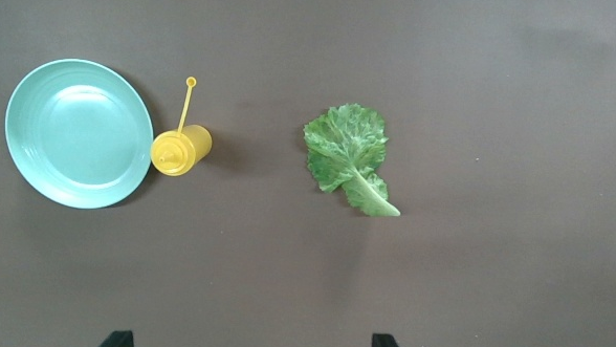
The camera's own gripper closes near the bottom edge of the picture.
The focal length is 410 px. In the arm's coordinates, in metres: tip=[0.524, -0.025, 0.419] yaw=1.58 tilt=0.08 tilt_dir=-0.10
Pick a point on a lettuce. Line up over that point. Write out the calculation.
Lettuce: pixel (345, 141)
Where the gripper would land: (275, 180)
Offset right in the picture ≈ 0.096 m
Offset up in the picture ≈ 0.057 m
Picture right, in the arm's axes = (cos(yaw), sin(yaw)) = (cos(1.58), sin(1.58)) = (-0.009, 1.000)
Picture up, in the arm's axes = (-sin(yaw), cos(yaw)) = (-1.000, -0.009)
Move = offset right × picture right + offset up × picture up = 0.096 × (-0.009, 1.000) + 0.057 × (-1.000, -0.009) = (-0.058, 0.095) m
Target = tip + move = (0.524, -0.025) + (-0.058, 0.095) = (0.466, 0.070) m
Length of the move = √((-0.058)² + 0.095²) = 0.111 m
Already lined up (within 0.02 m)? 0.111 ≥ 0.02, so no
